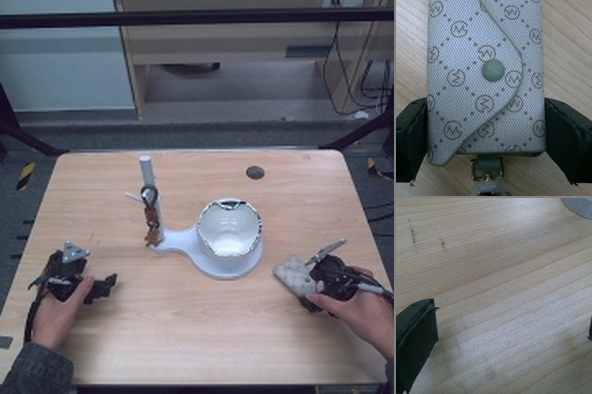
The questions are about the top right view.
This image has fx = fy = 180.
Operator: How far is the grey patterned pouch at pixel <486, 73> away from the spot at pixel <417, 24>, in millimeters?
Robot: 63 millimeters
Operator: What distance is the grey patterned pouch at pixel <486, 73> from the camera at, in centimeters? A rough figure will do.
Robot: 8 centimeters
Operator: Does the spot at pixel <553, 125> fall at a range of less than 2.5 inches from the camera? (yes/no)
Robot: No
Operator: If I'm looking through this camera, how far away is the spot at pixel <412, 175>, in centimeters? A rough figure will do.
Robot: 7 centimeters
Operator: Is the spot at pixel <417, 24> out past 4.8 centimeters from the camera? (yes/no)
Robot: Yes
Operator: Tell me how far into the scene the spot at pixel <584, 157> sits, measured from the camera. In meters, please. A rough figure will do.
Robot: 0.07 meters
